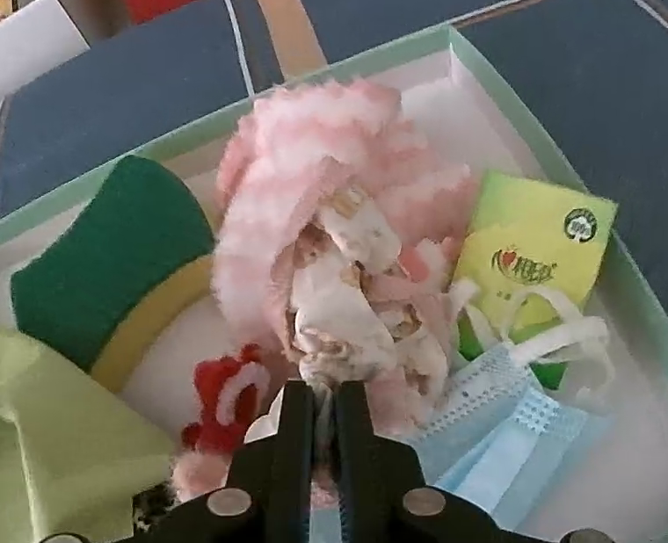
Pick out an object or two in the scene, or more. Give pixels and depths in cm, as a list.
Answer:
- printed cloth (363,321): 13.5 cm
- light green cloth (30,417): 15.4 cm
- green tissue pack (534,246): 16.7 cm
- pink fluffy cloth (319,171): 16.2 cm
- mint-rimmed white box (666,329): 15.6 cm

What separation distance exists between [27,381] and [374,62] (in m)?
0.205

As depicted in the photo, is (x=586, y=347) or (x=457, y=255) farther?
(x=457, y=255)

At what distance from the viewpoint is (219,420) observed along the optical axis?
173 mm

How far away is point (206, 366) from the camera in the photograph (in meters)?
0.175

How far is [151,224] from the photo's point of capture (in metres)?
0.212

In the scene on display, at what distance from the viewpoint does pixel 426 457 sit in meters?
0.157

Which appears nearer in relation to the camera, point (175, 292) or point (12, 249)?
point (175, 292)

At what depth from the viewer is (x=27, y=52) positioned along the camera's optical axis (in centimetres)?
38.9

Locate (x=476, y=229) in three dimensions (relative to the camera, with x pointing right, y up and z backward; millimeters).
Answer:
(48, 14, -178)

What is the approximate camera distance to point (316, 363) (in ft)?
0.430

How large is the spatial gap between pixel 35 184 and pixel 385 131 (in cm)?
24.0

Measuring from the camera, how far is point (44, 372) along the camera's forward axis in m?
0.175

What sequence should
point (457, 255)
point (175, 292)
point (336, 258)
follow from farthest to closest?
point (175, 292), point (457, 255), point (336, 258)

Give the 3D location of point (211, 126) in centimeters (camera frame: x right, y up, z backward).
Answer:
(-5.7, 6.8, -24.3)

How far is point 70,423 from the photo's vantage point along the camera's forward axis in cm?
16.2

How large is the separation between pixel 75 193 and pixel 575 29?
283 millimetres

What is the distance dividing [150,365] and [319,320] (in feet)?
0.385
